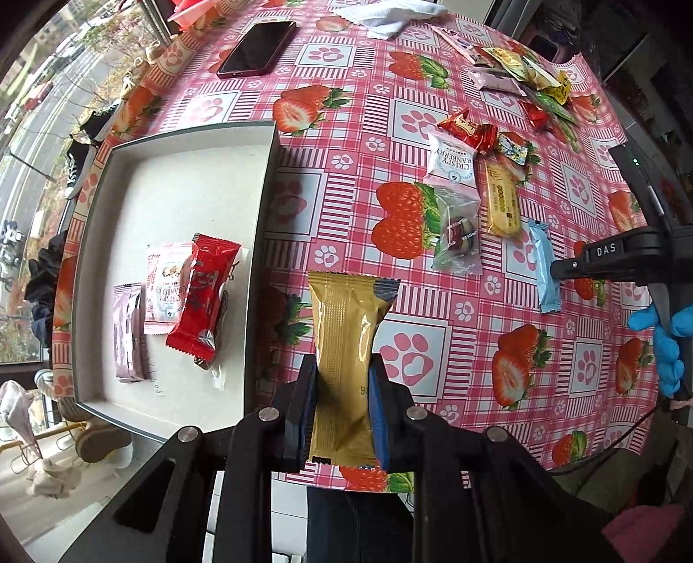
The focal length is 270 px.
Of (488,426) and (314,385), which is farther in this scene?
(488,426)

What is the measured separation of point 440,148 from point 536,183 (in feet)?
0.464

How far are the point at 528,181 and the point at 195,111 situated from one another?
408mm

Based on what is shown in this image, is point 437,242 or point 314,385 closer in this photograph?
point 314,385

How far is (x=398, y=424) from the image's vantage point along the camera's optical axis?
0.071 m

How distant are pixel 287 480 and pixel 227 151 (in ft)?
1.046

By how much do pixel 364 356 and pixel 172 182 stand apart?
0.257 meters

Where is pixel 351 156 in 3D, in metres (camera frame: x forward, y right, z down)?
(0.237, 0.005, -0.119)

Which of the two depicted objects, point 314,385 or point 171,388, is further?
point 171,388

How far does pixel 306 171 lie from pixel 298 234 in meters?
0.064

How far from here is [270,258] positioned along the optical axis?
0.219 m

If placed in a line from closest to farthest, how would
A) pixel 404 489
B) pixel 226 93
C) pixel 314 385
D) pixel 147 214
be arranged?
pixel 314 385, pixel 404 489, pixel 147 214, pixel 226 93

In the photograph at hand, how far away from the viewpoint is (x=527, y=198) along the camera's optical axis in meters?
0.246

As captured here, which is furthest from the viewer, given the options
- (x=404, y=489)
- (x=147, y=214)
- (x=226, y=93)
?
(x=226, y=93)

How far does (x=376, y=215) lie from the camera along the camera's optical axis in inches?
9.04

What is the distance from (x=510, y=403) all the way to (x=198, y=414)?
0.955ft

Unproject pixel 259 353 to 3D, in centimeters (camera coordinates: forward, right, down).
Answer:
(20.5, -7.0, 5.8)

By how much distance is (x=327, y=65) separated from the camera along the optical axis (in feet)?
0.867

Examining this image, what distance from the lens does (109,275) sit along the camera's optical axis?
202 millimetres

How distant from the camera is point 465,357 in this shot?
0.706ft

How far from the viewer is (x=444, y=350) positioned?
0.705 ft

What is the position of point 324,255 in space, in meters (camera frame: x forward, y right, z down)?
(0.220, -0.018, -0.021)

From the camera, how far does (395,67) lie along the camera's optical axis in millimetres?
267
